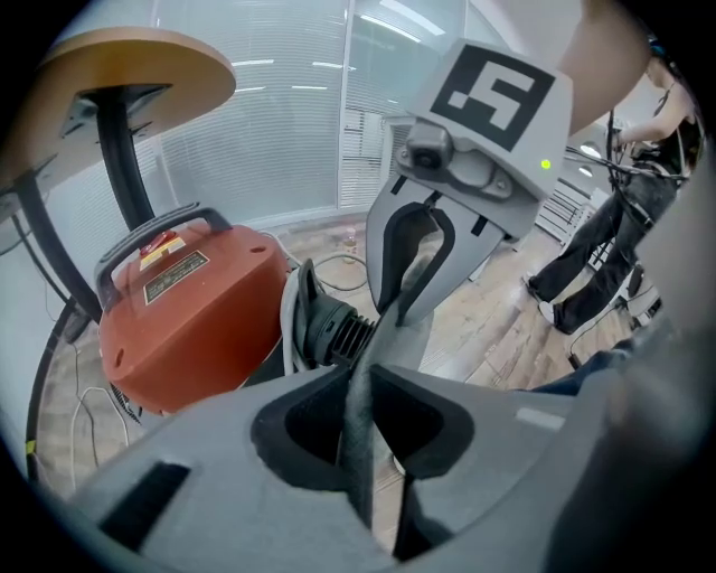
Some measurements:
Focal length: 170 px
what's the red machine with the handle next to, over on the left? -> it's on the floor next to the round wooden table.
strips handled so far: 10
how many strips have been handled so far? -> 10 strips have been handled so far.
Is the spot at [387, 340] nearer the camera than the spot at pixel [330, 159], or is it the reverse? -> The spot at [387, 340].
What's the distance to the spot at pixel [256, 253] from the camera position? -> Maybe 11.6 cm.
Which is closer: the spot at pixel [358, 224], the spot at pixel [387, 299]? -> The spot at pixel [387, 299] is nearer.
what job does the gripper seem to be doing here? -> handling a grey strip of material
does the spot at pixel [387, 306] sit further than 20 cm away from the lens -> No.
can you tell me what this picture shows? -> a fisheye view of two grey grippers holding a grey strip, with a red machine and a round table on the left and a person standing on the right.
